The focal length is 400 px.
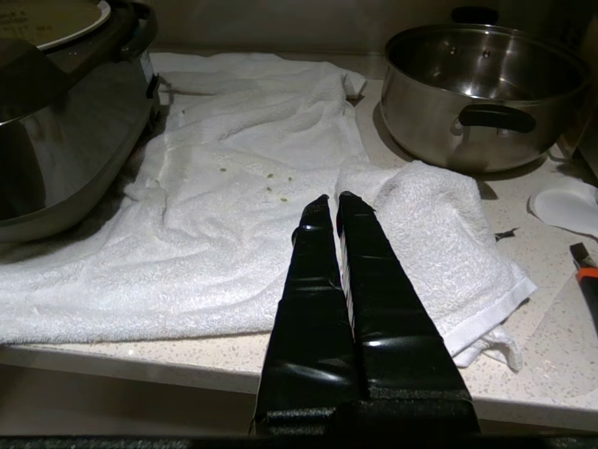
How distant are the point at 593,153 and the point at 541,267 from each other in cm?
20.3

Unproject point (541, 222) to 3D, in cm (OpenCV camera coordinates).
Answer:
(27.9, -0.2, 44.9)

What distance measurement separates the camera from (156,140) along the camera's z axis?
0.544 metres

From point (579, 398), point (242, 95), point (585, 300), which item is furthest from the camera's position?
point (242, 95)

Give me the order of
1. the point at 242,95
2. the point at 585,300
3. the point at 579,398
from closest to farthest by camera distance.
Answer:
1. the point at 579,398
2. the point at 585,300
3. the point at 242,95

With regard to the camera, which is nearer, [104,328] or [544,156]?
[104,328]

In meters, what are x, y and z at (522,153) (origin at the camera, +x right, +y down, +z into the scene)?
(0.265, -0.084, 0.463)

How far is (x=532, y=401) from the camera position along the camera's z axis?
0.297 metres

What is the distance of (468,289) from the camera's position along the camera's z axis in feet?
1.071

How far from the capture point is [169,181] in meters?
0.495

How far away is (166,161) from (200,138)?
0.067 m

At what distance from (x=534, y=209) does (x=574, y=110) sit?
4.94 inches

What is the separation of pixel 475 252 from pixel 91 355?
337 mm

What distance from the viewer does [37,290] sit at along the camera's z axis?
0.379 m

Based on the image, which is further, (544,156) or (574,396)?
(544,156)

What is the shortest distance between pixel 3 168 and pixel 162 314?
0.179 meters

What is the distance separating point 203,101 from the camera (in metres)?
0.629

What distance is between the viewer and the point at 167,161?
0.521 m

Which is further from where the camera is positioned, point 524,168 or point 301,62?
point 301,62

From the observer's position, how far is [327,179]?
494 millimetres

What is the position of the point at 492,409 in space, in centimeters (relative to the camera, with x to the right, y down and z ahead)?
(15.1, 14.4, 30.3)

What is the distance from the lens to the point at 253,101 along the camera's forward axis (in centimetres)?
62.8

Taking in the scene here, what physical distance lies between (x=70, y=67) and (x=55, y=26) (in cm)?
25.7
